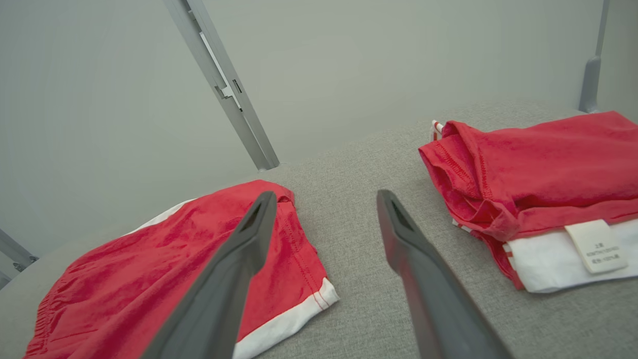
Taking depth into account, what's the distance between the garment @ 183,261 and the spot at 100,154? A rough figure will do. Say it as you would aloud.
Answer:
twenty-nine inches
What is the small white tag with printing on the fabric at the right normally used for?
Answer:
Showing product or care information
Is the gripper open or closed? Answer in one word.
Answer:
Open
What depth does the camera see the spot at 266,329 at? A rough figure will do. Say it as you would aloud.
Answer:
seven inches
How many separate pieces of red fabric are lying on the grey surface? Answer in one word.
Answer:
Two
